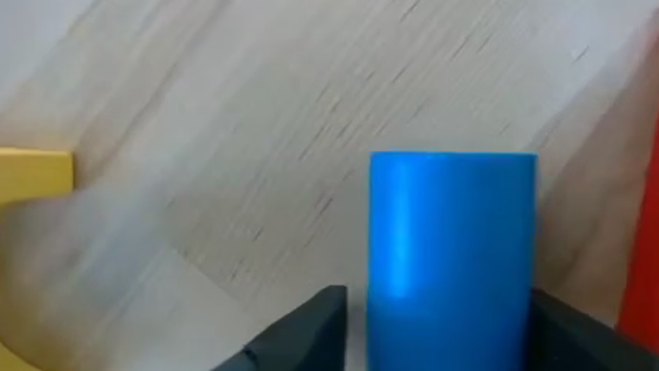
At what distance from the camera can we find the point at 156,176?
121 mm

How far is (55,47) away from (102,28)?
11mm

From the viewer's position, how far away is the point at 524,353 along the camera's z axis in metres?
0.092

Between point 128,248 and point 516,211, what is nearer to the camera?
point 516,211

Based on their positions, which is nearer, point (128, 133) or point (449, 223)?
point (449, 223)

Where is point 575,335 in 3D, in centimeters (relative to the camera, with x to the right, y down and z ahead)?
(4.0, 2.4, 7.6)

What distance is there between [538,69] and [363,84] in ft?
0.127

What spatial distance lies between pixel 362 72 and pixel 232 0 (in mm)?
32

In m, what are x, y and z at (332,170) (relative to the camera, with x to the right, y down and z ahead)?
(0.001, -0.003, 0.116)

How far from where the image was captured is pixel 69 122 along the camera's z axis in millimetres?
123

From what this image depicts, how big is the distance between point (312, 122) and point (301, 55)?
0.015 meters

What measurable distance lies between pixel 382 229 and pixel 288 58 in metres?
0.046

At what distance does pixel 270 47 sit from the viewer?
0.116 metres

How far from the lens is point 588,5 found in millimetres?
106

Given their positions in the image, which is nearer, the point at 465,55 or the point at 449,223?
the point at 449,223

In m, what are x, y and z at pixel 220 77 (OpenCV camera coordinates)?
(-0.024, -0.024, 0.118)

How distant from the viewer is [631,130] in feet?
0.350

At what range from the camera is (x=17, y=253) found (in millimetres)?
127

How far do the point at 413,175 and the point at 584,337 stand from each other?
1.52 inches

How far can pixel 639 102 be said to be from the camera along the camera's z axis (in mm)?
106

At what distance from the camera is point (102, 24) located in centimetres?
12.0
